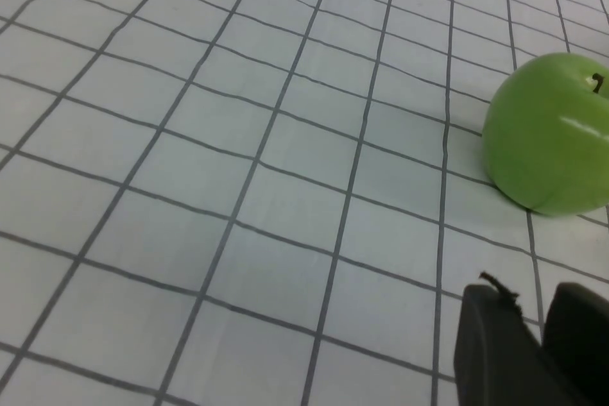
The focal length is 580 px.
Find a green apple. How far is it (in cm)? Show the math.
Location: (570, 127)
Opposite edges: (526, 207), (606, 68)
Apparent span = sqrt((606 - 526)^2 + (207 - 68)^2) = 160 px
Physical span ≈ 7.6 cm
Depth = focal length * physical span / apparent span = 580 * 7.6 / 160 = 27.6 cm
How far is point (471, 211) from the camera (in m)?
0.291
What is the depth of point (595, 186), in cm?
26.7
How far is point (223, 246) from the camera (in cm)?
23.8
